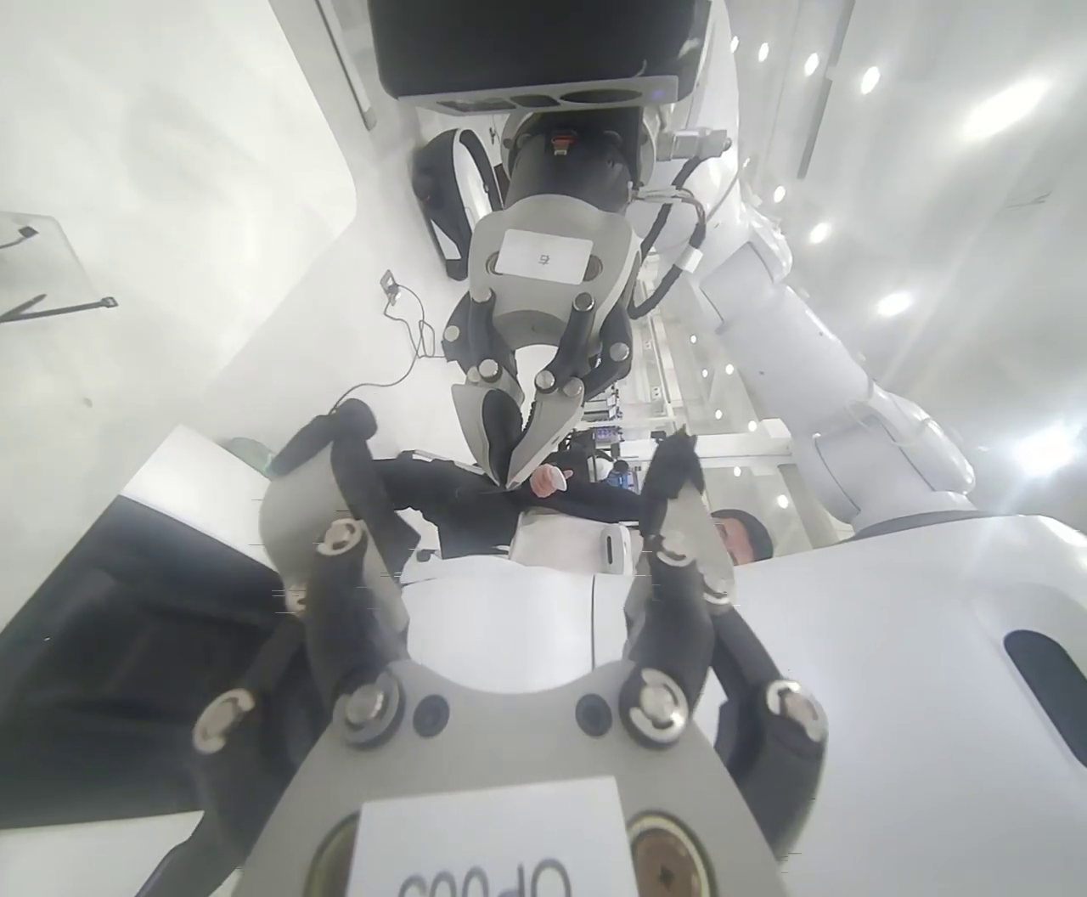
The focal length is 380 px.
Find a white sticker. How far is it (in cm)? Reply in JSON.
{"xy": [541, 256], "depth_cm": 16.0}
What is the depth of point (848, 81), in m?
3.65
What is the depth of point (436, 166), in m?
1.87
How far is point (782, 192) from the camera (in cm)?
469.1
